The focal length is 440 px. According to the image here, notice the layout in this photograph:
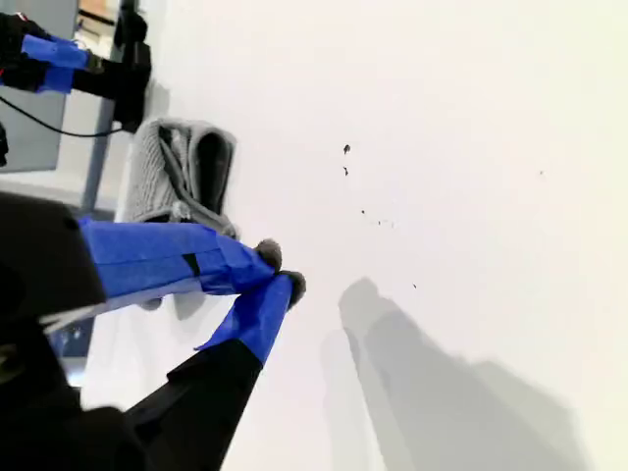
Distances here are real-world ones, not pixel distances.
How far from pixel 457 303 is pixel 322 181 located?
0.257 feet

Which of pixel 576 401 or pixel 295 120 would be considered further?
pixel 295 120

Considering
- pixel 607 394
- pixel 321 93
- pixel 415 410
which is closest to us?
pixel 607 394

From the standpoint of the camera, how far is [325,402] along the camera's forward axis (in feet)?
0.533

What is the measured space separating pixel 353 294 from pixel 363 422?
41 millimetres

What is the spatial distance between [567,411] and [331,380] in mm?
83

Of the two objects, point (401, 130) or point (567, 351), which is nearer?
point (567, 351)

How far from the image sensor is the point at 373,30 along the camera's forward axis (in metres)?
0.159

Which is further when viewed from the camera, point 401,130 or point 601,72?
point 401,130

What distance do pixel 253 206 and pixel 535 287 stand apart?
0.153 m

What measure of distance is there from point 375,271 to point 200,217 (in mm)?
142

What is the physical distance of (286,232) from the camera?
0.645 ft

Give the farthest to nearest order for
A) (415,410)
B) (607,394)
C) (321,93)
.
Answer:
(321,93), (415,410), (607,394)

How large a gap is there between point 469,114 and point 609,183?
0.042 m

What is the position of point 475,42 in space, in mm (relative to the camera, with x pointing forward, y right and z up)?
(123, 44, 53)

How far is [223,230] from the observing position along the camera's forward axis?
0.815 ft

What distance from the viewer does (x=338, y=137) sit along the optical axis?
0.171 m

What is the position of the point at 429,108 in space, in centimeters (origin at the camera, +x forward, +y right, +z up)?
(13.4, 3.4, 3.8)

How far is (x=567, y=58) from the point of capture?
10.2cm

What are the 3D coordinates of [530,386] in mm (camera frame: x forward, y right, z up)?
(101, 48, -34)

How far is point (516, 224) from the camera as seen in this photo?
0.108 meters

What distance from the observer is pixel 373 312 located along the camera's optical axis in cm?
14.6

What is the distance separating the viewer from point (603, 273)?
9.1cm
